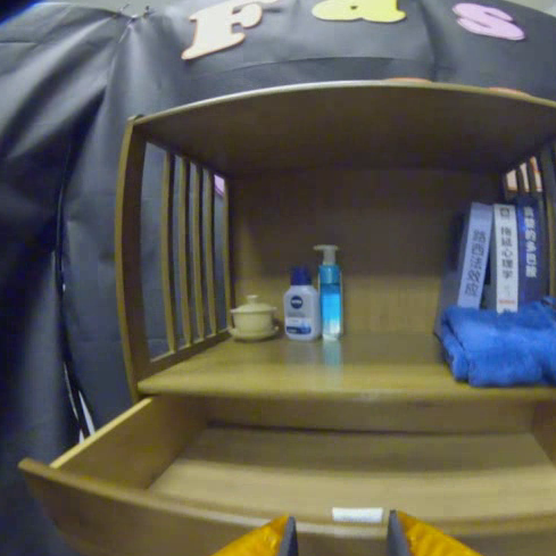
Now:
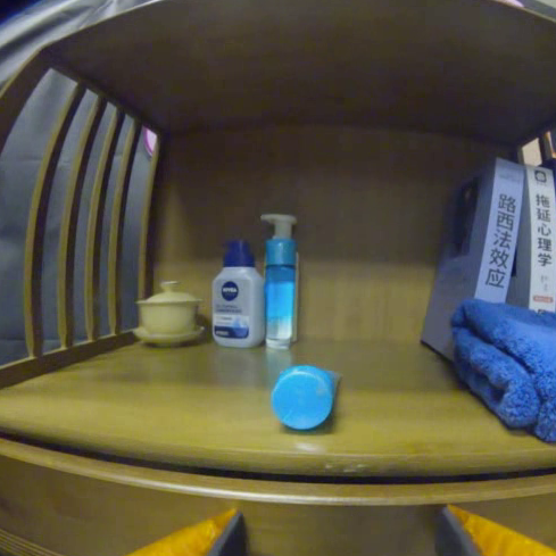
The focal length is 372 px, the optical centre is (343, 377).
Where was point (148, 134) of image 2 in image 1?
[218, 180]
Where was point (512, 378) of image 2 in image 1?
[455, 353]
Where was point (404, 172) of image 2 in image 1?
[415, 204]
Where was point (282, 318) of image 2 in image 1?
[333, 319]
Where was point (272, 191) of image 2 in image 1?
[318, 221]
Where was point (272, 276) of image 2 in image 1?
[324, 291]
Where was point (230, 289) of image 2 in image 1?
[296, 301]
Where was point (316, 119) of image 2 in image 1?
[345, 165]
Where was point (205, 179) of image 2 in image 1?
[267, 215]
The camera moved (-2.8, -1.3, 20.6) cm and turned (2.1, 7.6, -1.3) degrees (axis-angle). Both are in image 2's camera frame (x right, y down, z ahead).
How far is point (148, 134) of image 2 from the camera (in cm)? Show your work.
Same point in image 1: (218, 180)
Lens distortion: too large to triangulate
Estimated depth ≈ 38.2 cm
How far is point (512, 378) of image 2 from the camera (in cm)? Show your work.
Same point in image 1: (455, 353)
Lens distortion: too large to triangulate
Estimated depth ≈ 19.7 cm
